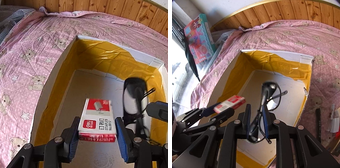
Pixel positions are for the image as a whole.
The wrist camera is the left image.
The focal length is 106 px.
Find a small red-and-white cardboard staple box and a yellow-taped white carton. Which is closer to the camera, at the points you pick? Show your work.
Small red-and-white cardboard staple box: at (98, 122), depth ≈ 10.3 cm
Yellow-taped white carton: at (56, 72), depth ≈ 17.1 cm
Comparison: 10.3 < 17.1
Answer: small red-and-white cardboard staple box
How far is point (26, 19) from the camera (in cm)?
34.7
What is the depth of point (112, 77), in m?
0.308
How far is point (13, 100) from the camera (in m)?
0.224
